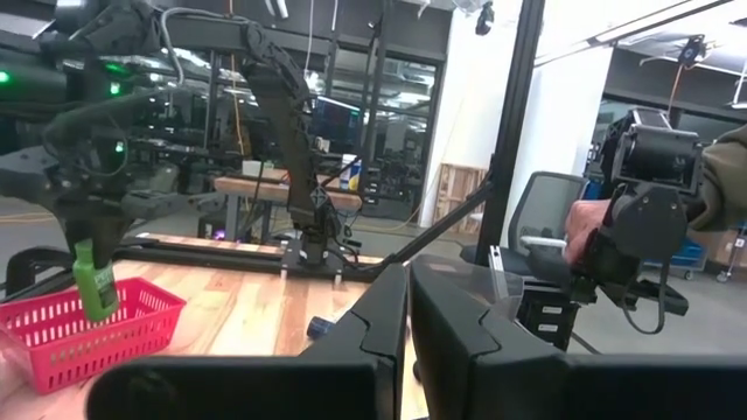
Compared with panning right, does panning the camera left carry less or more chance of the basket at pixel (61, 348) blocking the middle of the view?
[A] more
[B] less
[A] more
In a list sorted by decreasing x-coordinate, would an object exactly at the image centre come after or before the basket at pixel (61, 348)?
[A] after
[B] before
[B] before
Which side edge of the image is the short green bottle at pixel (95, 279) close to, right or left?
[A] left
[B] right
[A] left
